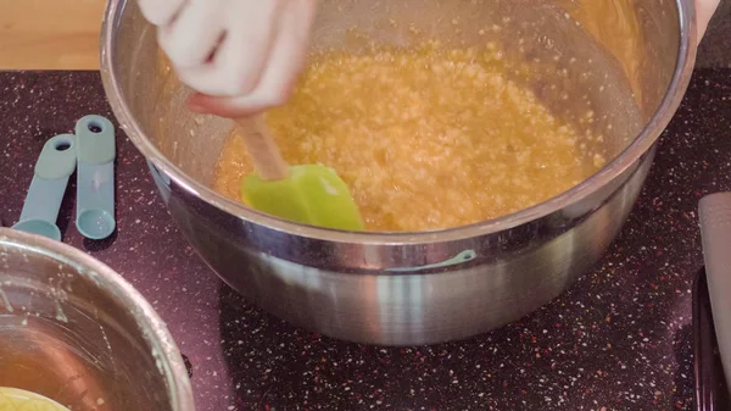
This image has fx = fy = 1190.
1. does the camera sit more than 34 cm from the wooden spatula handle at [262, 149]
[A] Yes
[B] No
[A] Yes
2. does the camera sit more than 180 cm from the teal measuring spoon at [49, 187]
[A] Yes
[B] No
[B] No
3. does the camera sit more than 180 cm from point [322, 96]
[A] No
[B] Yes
[A] No
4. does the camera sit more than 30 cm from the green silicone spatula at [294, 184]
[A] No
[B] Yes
[B] Yes
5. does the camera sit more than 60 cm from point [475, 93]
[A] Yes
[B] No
[A] Yes
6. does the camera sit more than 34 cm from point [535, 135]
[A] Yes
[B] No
[A] Yes
